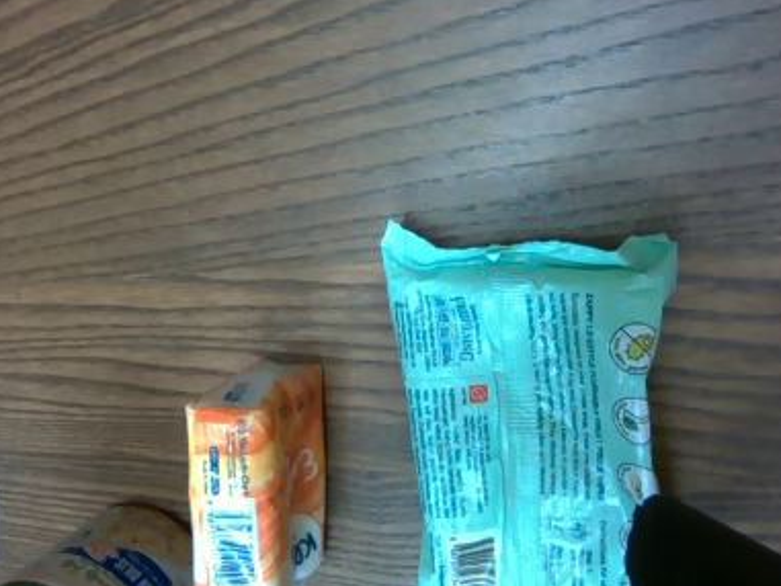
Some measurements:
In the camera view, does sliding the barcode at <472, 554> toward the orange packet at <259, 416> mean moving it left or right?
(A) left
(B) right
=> (A)
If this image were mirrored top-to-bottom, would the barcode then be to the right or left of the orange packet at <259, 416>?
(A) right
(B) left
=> (A)
